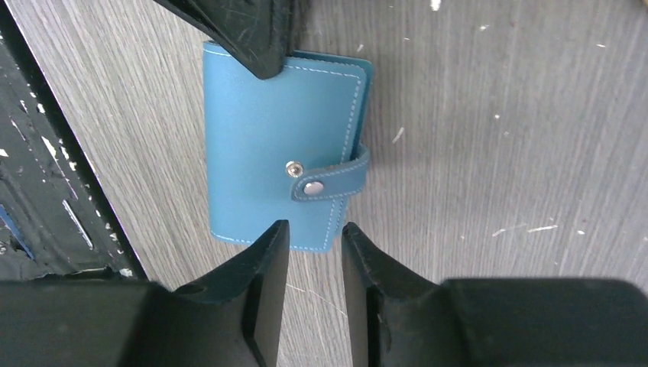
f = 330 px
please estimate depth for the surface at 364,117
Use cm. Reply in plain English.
16.3 centimetres.
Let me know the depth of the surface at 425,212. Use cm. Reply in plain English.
Looks like 20.0 centimetres.
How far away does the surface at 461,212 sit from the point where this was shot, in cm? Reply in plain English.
Depth: 19.9 centimetres.
